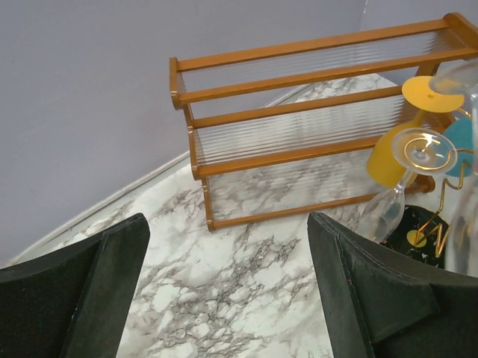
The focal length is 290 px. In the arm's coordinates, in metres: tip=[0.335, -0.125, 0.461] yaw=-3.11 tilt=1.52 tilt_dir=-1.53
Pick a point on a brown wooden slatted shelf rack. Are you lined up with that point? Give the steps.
Brown wooden slatted shelf rack: pixel (299, 142)
Spot straight below the gripper: (257, 347)
Offset right in the image: about 0.101 m
Offset up in the image: about 0.332 m
Image right, in the arm's axes = (cos(yaw), sin(yaw)) = (cos(-3.11), sin(-3.11)) = (-1.000, -0.032)
Image up, in the arm's axes = (-sin(yaw), cos(yaw)) = (0.032, -1.000)
Move = offset right * image right + offset up * image up = 0.101 * (-1.000, -0.032) + 0.332 * (0.032, -1.000) = (-0.090, -0.335) m
Goal = tip + move = (0.335, -0.125) + (-0.090, -0.335) = (0.245, -0.460) m
Length of the move = sqrt((-0.090)^2 + (-0.335)^2) = 0.347 m
Lined up (within 0.02 m)? 0.347 >= 0.02, so no
